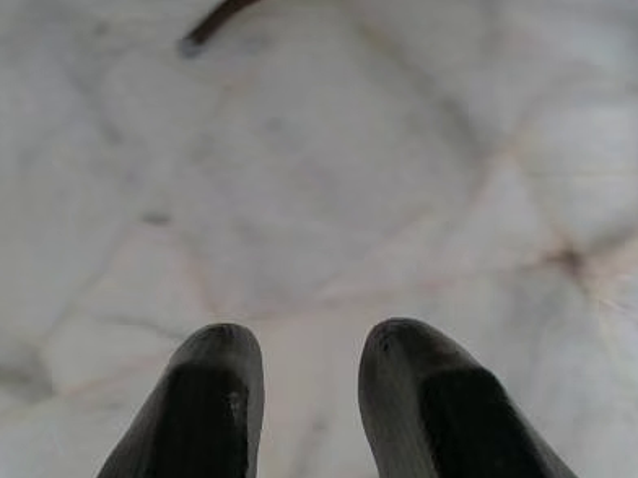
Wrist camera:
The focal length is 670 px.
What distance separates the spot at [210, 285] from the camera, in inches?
~30 in

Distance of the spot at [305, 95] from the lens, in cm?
~85 cm

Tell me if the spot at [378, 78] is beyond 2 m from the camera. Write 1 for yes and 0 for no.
0

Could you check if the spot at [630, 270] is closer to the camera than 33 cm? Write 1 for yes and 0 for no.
0

